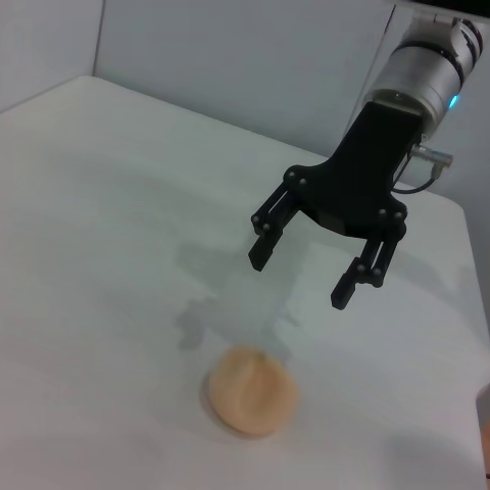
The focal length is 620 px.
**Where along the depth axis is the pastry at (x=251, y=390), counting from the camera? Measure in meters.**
0.455 meters

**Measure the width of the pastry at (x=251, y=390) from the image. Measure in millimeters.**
67 millimeters

